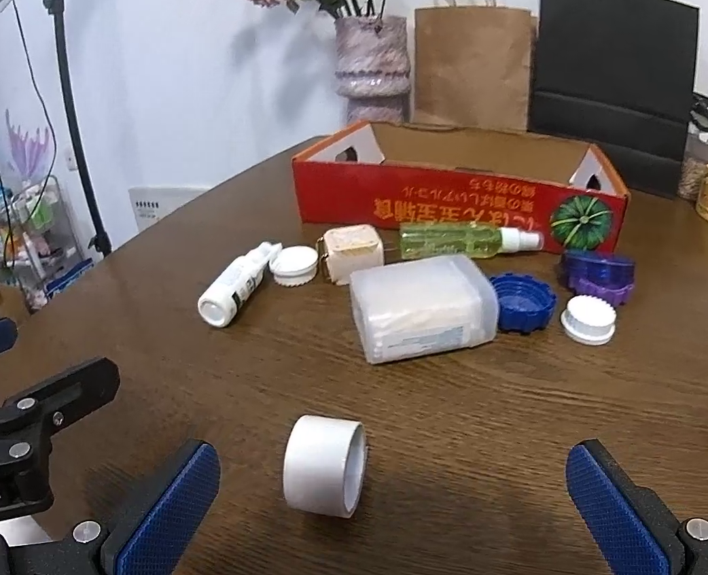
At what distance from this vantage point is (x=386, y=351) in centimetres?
24.4

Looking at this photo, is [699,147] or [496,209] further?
[699,147]

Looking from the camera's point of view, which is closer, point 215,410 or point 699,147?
point 215,410

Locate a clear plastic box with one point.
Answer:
(425, 308)

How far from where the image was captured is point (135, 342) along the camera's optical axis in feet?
0.964

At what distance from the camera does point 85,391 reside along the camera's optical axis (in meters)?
0.128

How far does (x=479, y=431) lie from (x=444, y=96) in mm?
612

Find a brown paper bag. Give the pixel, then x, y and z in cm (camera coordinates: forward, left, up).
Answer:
[473,66], at (60.2, -18.8, 37.0)

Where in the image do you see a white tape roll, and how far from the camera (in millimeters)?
(326,475), 152 millimeters

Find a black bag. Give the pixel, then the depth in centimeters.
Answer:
(616,76), 47.0 centimeters

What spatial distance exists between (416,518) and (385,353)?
0.102 metres

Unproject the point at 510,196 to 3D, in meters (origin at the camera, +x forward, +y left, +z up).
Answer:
(0.347, -0.137, 0.083)

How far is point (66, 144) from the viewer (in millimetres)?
1273

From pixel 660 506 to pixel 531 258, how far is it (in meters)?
0.317

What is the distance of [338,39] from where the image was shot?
0.622 meters

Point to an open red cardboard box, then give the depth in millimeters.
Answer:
[455, 198], 369 millimeters

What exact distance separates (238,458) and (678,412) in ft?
0.868

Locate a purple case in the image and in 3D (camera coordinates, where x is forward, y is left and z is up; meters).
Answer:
(598,270), at (0.281, -0.186, 0.016)

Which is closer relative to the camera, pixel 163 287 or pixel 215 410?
pixel 215 410

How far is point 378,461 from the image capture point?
197 mm

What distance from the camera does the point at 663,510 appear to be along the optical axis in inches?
2.39

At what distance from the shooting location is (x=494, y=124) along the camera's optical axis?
627 millimetres

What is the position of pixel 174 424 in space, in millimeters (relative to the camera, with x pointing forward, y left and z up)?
(225, 110, -79)
